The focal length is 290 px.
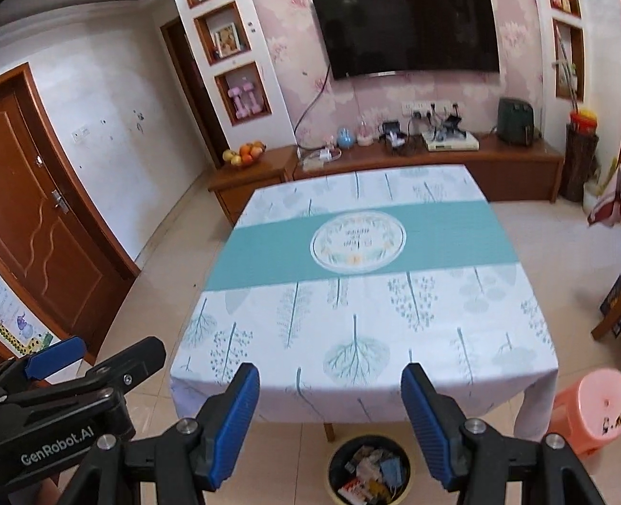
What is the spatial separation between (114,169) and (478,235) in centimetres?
257.8

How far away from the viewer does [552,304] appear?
0.997m

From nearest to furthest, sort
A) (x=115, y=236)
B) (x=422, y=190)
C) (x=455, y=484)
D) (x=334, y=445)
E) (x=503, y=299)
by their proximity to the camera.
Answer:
(x=455, y=484) → (x=503, y=299) → (x=422, y=190) → (x=334, y=445) → (x=115, y=236)

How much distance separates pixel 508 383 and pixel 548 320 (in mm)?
1002

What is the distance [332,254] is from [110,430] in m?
0.545

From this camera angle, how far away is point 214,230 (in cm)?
225.3

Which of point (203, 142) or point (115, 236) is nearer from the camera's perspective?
point (115, 236)

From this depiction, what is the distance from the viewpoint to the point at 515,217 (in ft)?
4.865

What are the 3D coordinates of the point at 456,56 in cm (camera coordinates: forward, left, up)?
(135.9, -86.8, 127.5)

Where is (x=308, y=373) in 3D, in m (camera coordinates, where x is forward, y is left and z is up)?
(0.408, 0.004, -0.180)

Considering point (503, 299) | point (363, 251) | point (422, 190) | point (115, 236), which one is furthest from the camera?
point (115, 236)

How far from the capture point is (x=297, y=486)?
768mm

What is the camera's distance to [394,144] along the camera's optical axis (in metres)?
1.634

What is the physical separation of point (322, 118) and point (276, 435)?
1842 millimetres

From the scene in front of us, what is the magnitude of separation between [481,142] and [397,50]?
79.2cm

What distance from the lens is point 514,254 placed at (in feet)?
1.534

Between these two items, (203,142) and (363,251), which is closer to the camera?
(363,251)

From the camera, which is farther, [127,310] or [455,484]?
[127,310]

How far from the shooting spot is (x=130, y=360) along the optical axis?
4.40 inches

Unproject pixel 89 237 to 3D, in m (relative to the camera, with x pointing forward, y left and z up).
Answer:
(1.848, 1.769, 0.185)

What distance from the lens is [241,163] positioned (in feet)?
5.496

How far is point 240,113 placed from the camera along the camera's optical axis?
5.869 ft

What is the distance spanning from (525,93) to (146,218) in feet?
10.617
